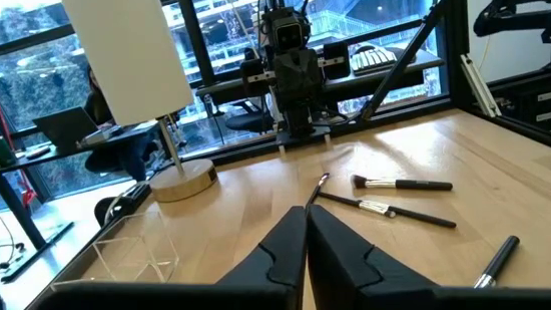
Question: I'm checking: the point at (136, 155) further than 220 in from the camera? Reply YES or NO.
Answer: NO

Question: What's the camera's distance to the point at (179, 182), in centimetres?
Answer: 64.3 cm or so.

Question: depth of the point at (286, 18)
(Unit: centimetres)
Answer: It's about 57.8 cm away.

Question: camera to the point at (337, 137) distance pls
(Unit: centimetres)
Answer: Roughly 74.1 cm.

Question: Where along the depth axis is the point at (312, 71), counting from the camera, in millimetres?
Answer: Maybe 575 mm.

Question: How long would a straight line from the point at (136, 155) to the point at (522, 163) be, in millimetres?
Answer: Approximately 2491 mm.

